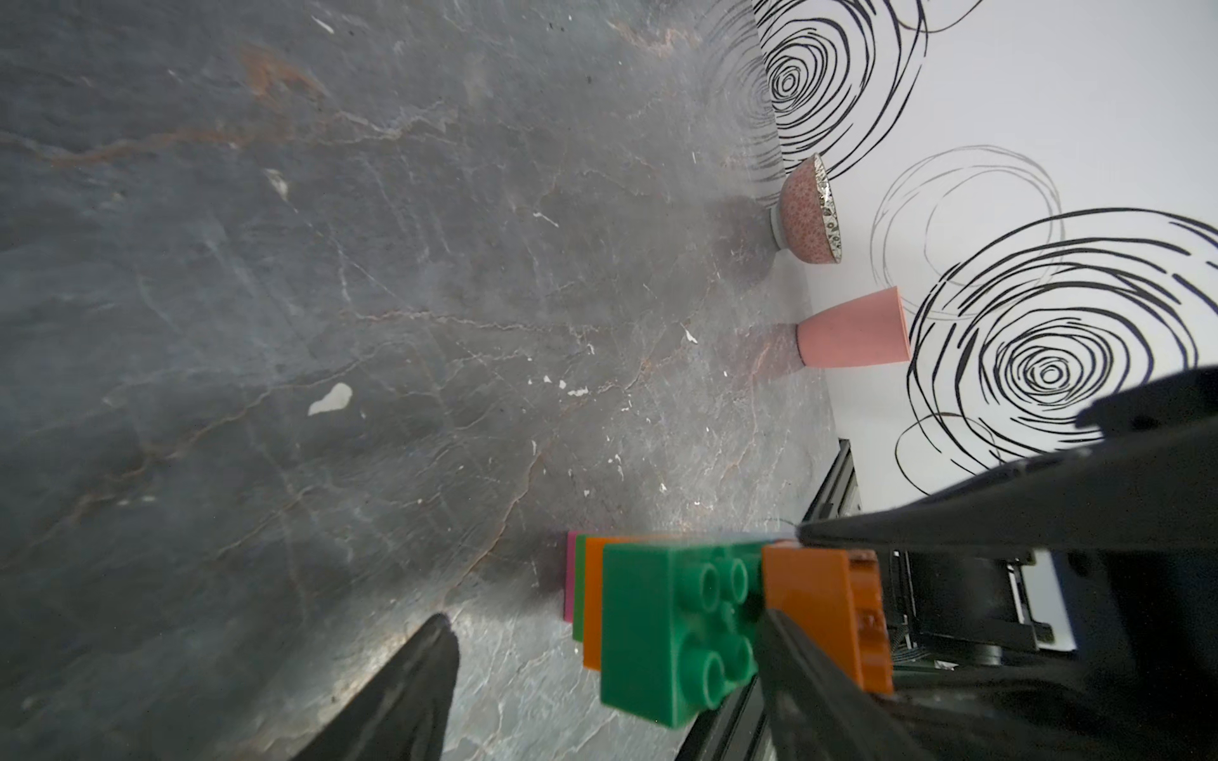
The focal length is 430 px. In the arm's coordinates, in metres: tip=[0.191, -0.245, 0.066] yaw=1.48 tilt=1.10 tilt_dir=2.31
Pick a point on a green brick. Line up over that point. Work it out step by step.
Green brick: at (659, 626)
Spot straight below the gripper: (604, 625)
Error right in the image ≈ 0.002 m
Error up in the image ≈ 0.001 m
Image right, in the arm's axes = (cos(yaw), sin(yaw)) = (cos(1.48), sin(1.48)) = (0.091, 0.996)
Image up, in the arm's axes = (-sin(yaw), cos(yaw)) = (-0.996, 0.091)
Move = error right × image right + error up × image up = 0.002 × (0.091, 0.996) + 0.001 × (-0.996, 0.091) = (-0.001, 0.002) m
Target = tip + move = (0.191, -0.245) + (-0.001, 0.002) = (0.190, -0.243) m
Length of the move = √((-0.001)² + 0.002²) = 0.002 m
Lined up already (within 0.02 m)? 0.002 < 0.02, so yes
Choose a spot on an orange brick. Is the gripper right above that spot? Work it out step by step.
Orange brick: at (825, 605)
Spot straight below the gripper: (604, 625)
Error right in the image ≈ 0.032 m
Error up in the image ≈ 0.003 m
Image right, in the arm's axes = (cos(yaw), sin(yaw)) = (cos(1.48), sin(1.48)) = (0.091, 0.996)
Image up, in the arm's axes = (-sin(yaw), cos(yaw)) = (-0.996, 0.091)
Move = error right × image right + error up × image up = 0.032 × (0.091, 0.996) + 0.003 × (-0.996, 0.091) = (0.000, 0.032) m
Target = tip + move = (0.191, -0.245) + (0.000, 0.032) = (0.191, -0.213) m
Length of the move = √(0.000² + 0.032²) = 0.032 m
Lined up (within 0.02 m)? 0.032 ≥ 0.02, so no
